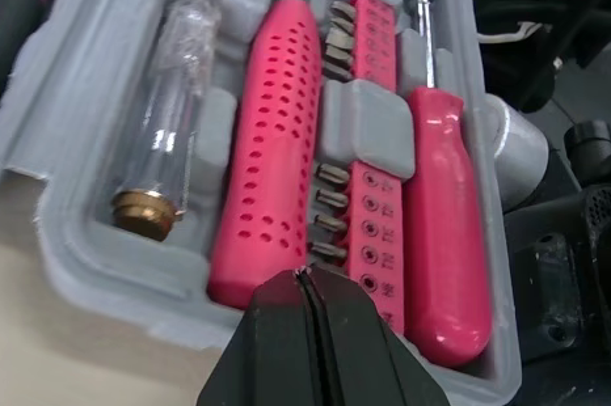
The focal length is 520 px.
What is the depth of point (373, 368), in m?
0.064
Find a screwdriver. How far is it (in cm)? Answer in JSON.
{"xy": [261, 236], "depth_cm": 10.4}
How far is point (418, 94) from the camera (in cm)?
14.7
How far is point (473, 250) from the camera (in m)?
0.130
